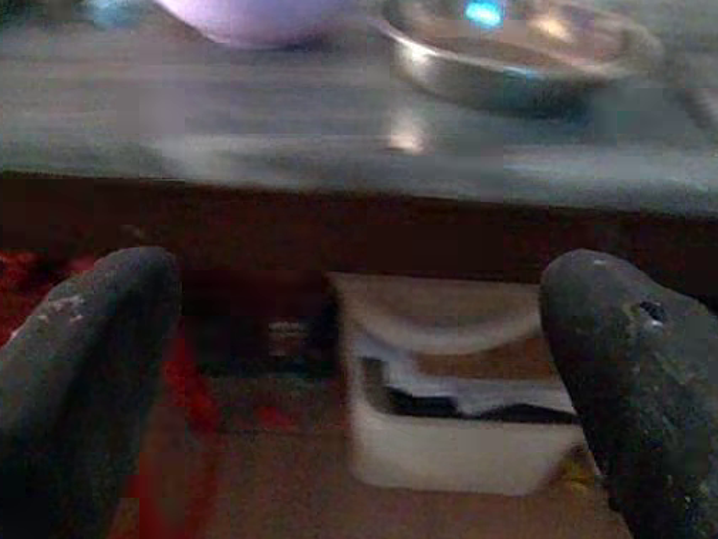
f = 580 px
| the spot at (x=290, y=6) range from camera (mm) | 287 |
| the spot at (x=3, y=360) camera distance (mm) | 63 |
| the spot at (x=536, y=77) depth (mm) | 264 |
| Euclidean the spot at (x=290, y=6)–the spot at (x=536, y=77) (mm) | 126 |
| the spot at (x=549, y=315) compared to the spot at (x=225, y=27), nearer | spot at (x=549, y=315) |
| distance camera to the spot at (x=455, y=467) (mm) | 855 |
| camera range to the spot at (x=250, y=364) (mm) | 963 |
